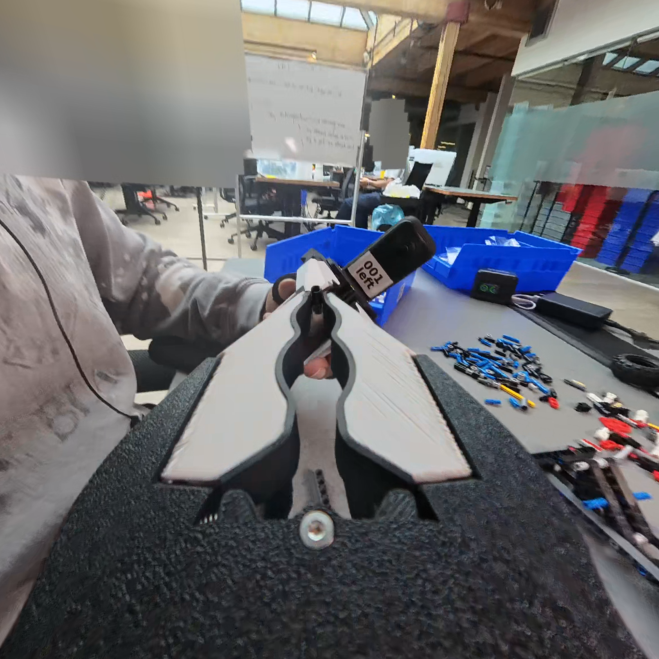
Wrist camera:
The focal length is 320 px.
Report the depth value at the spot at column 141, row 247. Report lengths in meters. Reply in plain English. The z-distance from the camera to the spot at column 141, row 247 is 0.387 meters.
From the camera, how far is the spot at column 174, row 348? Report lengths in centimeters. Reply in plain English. The distance from the camera to the spot at column 174, row 348 is 37.2 centimeters.
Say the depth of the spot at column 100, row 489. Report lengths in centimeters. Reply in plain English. From the viewpoint of this photo, the spot at column 100, row 489 is 6.0 centimeters away.
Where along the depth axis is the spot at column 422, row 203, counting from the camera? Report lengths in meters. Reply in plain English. The z-distance from the camera to the spot at column 422, row 203 is 2.982 meters.
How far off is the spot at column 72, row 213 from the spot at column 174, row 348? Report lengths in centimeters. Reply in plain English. Measured in 3D, the distance from the spot at column 174, row 348 to the spot at column 72, row 213 is 16.6 centimeters.
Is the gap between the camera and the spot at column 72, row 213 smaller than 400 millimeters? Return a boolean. True
